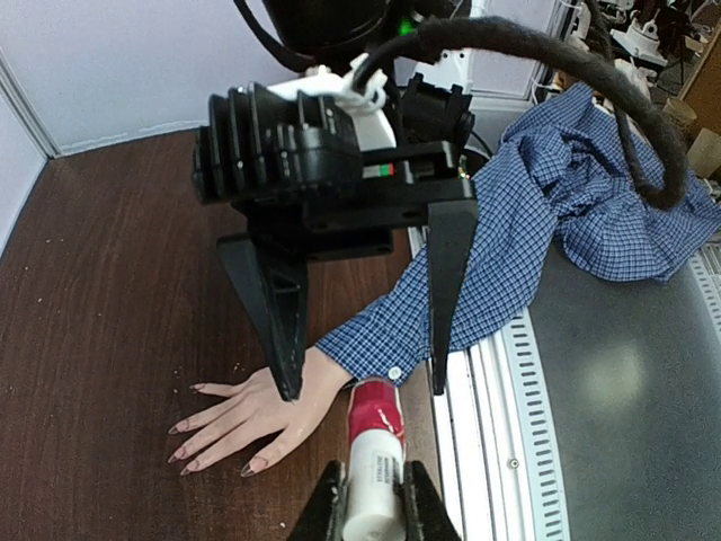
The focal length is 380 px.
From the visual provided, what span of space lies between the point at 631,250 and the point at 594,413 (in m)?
0.211

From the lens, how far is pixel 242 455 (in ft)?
1.111

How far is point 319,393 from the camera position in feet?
1.112

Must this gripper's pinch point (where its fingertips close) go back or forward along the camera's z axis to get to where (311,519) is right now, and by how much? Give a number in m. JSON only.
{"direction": "back", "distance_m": 0.026}

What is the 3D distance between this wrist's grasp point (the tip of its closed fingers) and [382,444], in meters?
0.014

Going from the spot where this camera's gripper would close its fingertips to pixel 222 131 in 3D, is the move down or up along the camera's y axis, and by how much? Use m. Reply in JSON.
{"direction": "up", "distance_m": 0.092}

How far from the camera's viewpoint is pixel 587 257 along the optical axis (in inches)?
17.18

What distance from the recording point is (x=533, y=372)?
15.14 inches

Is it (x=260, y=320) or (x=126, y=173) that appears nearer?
(x=260, y=320)

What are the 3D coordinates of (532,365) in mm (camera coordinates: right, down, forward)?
(179, 92, 389)

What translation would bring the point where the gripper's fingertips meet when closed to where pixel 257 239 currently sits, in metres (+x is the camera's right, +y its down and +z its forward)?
(-0.052, -0.072, 0.071)

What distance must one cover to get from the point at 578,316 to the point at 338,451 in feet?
1.049

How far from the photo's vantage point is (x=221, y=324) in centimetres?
40.7

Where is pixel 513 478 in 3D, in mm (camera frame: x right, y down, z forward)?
(143, 197, 330)

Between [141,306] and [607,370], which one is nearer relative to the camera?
[607,370]

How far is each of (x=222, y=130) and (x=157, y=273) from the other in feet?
1.394

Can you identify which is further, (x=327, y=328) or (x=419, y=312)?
(x=327, y=328)

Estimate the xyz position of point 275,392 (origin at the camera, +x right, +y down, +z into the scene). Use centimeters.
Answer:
(-8.9, 10.2, 33.5)

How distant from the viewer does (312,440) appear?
13.78 inches

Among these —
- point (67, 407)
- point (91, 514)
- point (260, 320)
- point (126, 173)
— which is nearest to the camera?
point (260, 320)

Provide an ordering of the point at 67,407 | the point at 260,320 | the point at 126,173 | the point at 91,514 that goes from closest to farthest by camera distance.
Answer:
the point at 260,320, the point at 91,514, the point at 67,407, the point at 126,173

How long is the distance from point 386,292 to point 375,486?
1.148 ft

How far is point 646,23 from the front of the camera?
72.8 centimetres

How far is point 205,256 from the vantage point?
45.2 cm

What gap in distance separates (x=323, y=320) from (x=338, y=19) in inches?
12.58

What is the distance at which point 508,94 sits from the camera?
63.2 cm

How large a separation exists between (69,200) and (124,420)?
42.0 cm
